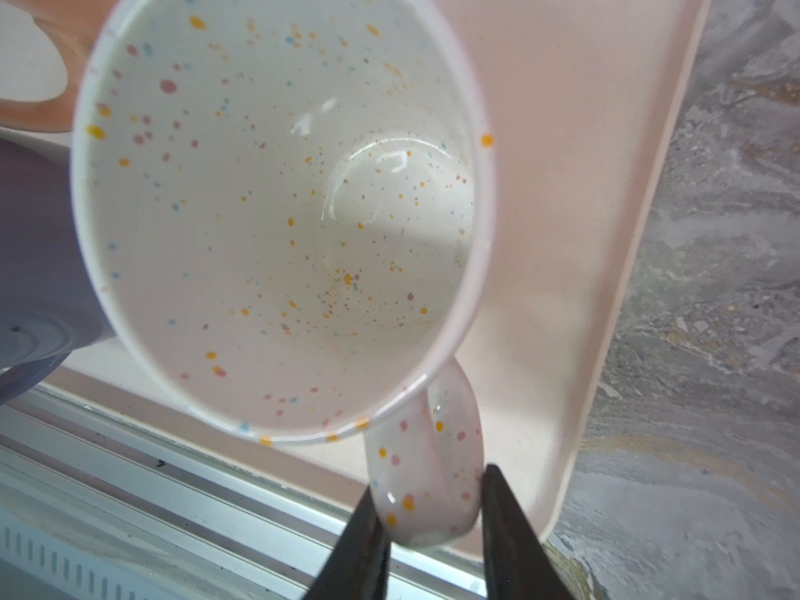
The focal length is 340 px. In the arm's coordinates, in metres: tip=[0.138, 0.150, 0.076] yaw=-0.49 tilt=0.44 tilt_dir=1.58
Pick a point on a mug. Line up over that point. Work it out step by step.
Mug: pixel (70, 21)
Spot straight below the gripper: (431, 485)
Offset right in the picture ~ -0.121 m
Offset up in the picture ~ 0.131 m
Picture right, in the arm's axes = (cos(yaw), sin(yaw)) = (cos(-0.49), sin(-0.49)) = (0.882, -0.471)
Picture up, in the arm's axes = (-sin(yaw), cos(yaw)) = (0.471, 0.882)
Move = offset right * picture right + offset up * picture up = -0.121 * (0.882, -0.471) + 0.131 * (0.471, 0.882) = (-0.045, 0.173) m
New position = tip + move = (0.138, 0.150) + (-0.045, 0.173) = (0.093, 0.323) m
Distance to move = sqrt((-0.045)**2 + 0.173**2) = 0.179 m
Lined up before moving (within 0.02 m)? 0.179 >= 0.02, so no
